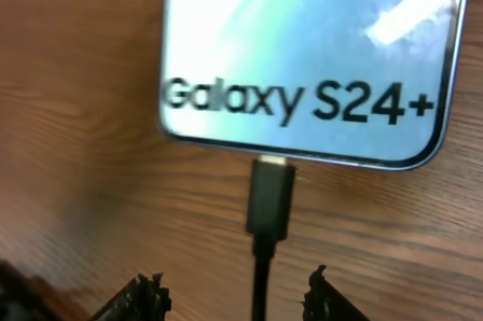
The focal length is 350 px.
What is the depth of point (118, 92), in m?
0.38
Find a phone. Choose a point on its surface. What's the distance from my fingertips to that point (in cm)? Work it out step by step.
Where the fingertips would meet: at (236, 296), depth ≈ 9.5 cm
Phone: at (311, 57), depth ≈ 8.1 cm
Forward = object depth - fingertip depth = 8.1 - 9.5 = -1.4 cm
Right of the fingertips ≈ 1.7 cm
Down from the fingertips ≈ -6.0 cm
Total distance = √(forward² + right² + down²) = √((-1.4)² + 1.7² + (-6.0)²) = 6.4 cm
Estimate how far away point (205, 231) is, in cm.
29.1
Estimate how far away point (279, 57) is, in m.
0.08
